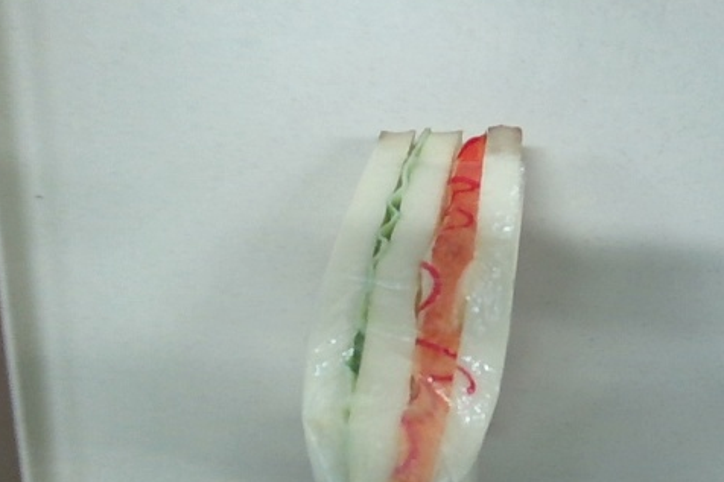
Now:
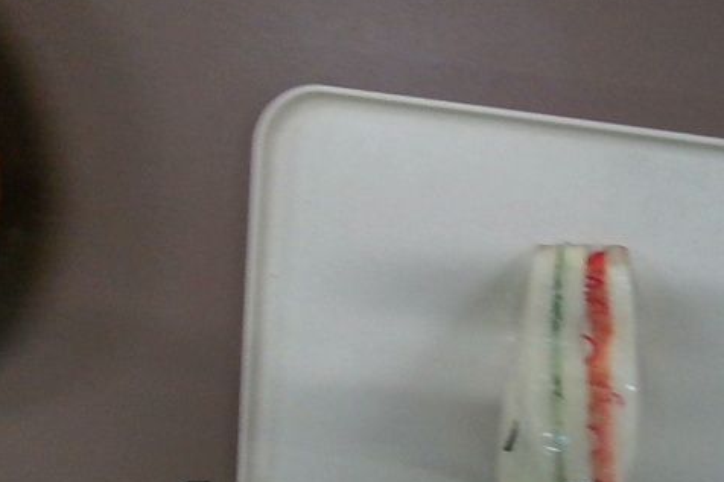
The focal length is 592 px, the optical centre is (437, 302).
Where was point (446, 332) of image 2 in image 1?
[294, 268]
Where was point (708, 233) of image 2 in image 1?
[671, 93]
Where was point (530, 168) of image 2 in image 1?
[394, 2]
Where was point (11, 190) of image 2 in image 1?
out of view
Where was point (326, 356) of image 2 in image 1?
[128, 313]
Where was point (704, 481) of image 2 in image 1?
[681, 468]
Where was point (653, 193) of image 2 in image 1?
[585, 34]
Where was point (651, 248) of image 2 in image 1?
[587, 122]
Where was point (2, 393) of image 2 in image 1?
out of view
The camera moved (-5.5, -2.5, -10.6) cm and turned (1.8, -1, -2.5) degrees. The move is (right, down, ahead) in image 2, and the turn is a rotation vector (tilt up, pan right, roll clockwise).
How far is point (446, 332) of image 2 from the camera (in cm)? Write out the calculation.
Same point in image 1: (294, 268)
Lens distortion: small
Corrected for the turn = (294, 268) rotated by (-1.8, 1, 2.5) degrees = (306, 281)
Parallax in x = 306 − 446 = -140 px
Pixels from centre = 306 − 437 = -131 px
Depth = (focal length × move right − pixels from centre × move ahead) ÷ parallax = (592 × (-5.5) − (-131) × (-10.6)) ÷ (-140) = (-3256 − 1388.6) ÷ (-140) = -4644.6 ÷ (-140) = 33.2 cm
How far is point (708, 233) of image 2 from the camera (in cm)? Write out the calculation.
Same point in image 1: (671, 93)
Lens distortion: small
Corrected for the turn = (671, 93) rotated by (-1.8, 1, 2.5) degrees = (689, 123)
Parallax in y = 123 − 233 = -110 px
Pixels from centre = 123 − 302 = -179 px
Depth = (focal length × move down − pixels from centre × move ahead) ÷ parallax = (592 × (-2.5) − (-179) × (-10.6)) ÷ (-110) = (-1480 − 1897.4) ÷ (-110) = -3377.4 ÷ (-110) = 30.7 cm
